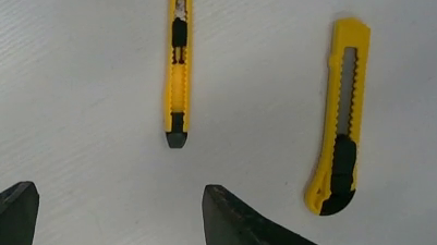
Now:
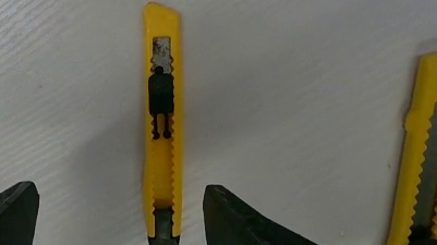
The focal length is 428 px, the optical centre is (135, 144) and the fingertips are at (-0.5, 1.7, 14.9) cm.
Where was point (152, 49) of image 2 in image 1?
[174, 5]
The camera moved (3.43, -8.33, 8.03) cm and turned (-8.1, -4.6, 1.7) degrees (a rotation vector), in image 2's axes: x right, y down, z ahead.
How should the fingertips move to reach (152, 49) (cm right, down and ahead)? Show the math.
In image 1: (174, 5)
Lens distortion: small
With the camera's turn undone = (174, 5) rotated by (8.1, 4.6, -1.7) degrees = (207, -69)
Shift in y = -69 - 49 = -118 px
Pixels from centre = -69 - 144 = -213 px
Depth = (focal length × move down - pixels from centre × move ahead) / shift = (428 × (-8.33) - (-213) × 8.03) / (-118) = (-3565.24 - (-1710.39)) / (-118) = -1854.85 / (-118) = 15.7 cm
Right of the camera = (x - centre x) × depth / focal length = (152 - 135) × 15.7 / 428 = 0.6 cm
Down from the camera = (y - centre y) × depth / focal length = (49 - 144) × 15.7 / 428 = -3.5 cm
Offset = (right, down, depth) - fingertips = (0.6, -3.5, 15.7) - (-0.5, 1.7, 14.9) = (1.1, -5.2, 0.8) cm
Between the fingers? no
